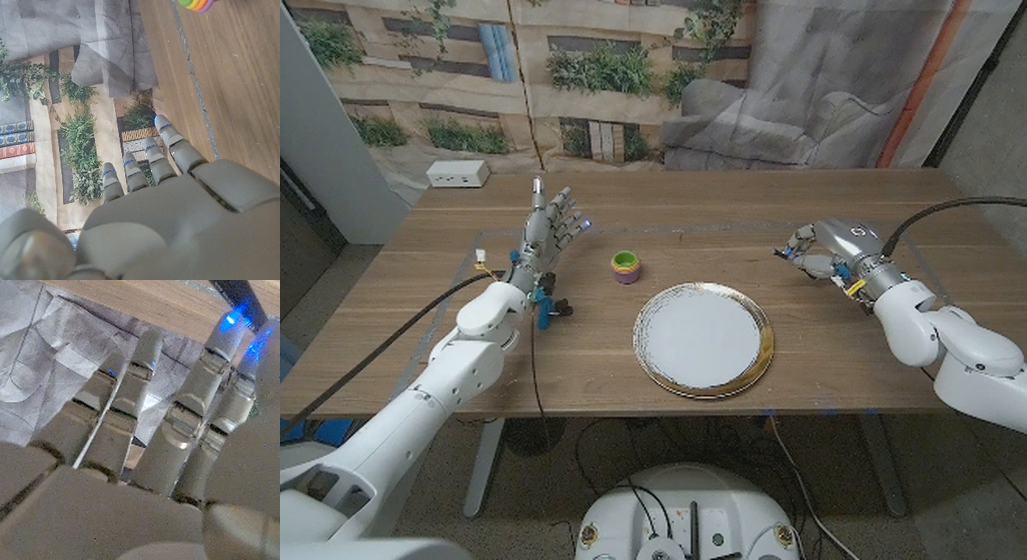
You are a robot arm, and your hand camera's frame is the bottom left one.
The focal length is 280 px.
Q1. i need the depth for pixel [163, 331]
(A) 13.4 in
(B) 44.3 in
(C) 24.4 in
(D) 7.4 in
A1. C

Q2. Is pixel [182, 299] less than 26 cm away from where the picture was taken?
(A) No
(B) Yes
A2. A

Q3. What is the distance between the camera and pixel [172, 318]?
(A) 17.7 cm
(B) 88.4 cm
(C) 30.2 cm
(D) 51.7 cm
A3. D

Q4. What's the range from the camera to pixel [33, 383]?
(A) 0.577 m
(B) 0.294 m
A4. A

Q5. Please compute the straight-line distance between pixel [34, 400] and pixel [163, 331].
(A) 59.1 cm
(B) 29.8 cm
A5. B

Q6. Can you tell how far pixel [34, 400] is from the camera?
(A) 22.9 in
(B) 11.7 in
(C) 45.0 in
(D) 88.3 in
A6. A

